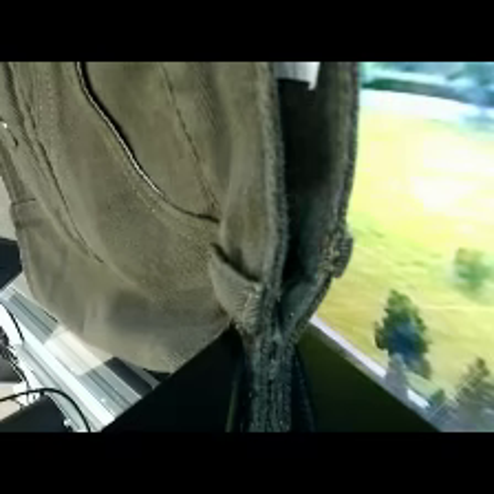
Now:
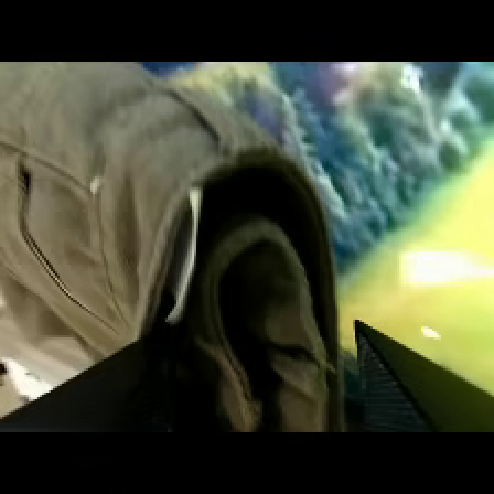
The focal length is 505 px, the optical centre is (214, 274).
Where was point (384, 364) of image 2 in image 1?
on the gripper
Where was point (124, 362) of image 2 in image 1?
on the gripper
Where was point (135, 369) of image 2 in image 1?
on the gripper
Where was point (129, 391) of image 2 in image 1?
on the gripper
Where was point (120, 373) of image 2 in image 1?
on the gripper
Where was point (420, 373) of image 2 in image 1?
on the gripper
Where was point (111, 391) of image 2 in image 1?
on the gripper
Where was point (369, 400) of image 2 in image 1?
on the gripper
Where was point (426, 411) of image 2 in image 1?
on the gripper
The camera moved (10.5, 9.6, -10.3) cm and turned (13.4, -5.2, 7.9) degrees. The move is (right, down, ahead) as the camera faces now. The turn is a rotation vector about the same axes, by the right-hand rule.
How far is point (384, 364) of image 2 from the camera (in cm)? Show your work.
Same point in image 1: it moves with the camera, so can't triangulate
Depth by eye ≈ 13.3 cm
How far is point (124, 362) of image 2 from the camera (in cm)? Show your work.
Same point in image 1: it moves with the camera, so can't triangulate
Depth by eye ≈ 12.9 cm
